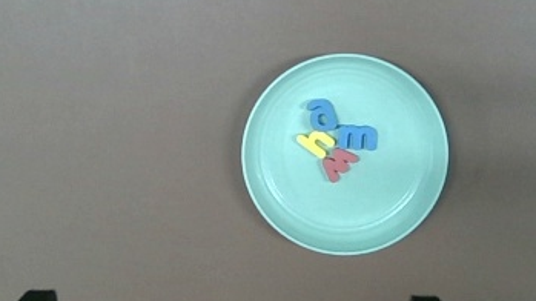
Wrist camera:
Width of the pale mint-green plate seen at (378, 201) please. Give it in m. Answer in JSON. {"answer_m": 0.201}
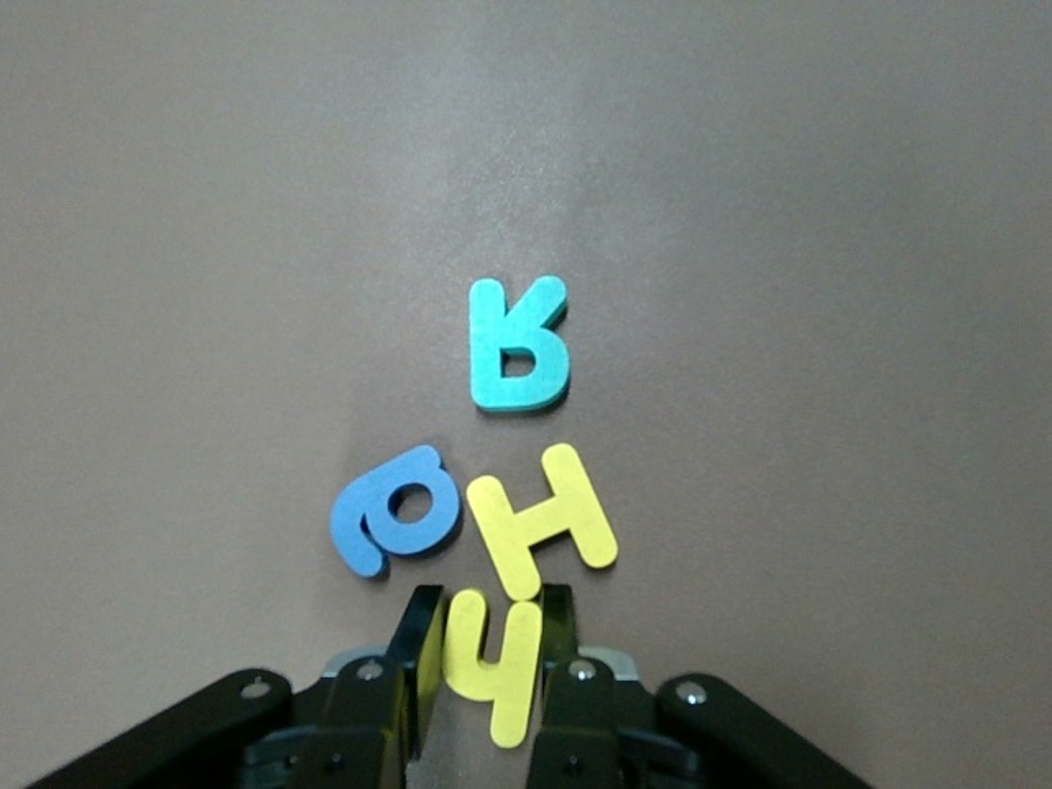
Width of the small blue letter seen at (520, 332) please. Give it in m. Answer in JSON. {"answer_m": 0.024}
